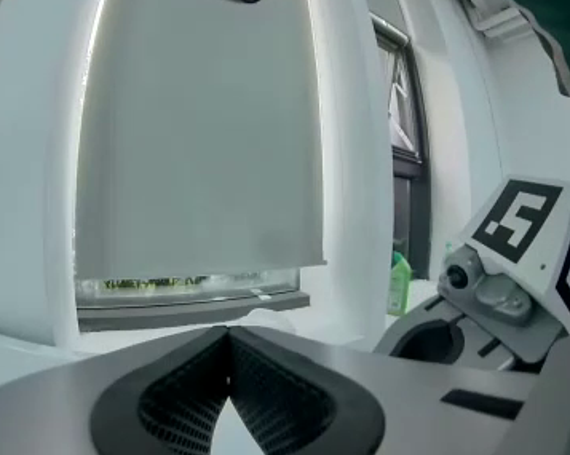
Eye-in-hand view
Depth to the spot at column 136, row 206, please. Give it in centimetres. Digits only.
52.5
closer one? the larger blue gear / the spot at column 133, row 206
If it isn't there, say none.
none
